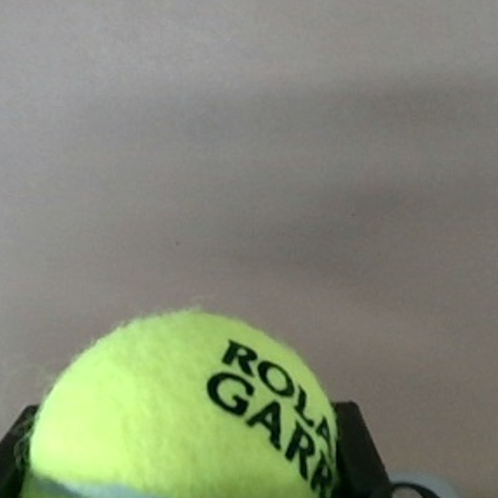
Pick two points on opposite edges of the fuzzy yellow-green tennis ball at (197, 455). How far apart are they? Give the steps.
Real span: about 5.5 cm
Opposite edges: (28, 455), (335, 455)
Span in the image = 335 - 28 = 307 px
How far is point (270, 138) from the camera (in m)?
0.45
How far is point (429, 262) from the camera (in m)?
0.42
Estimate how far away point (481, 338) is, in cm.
40.8
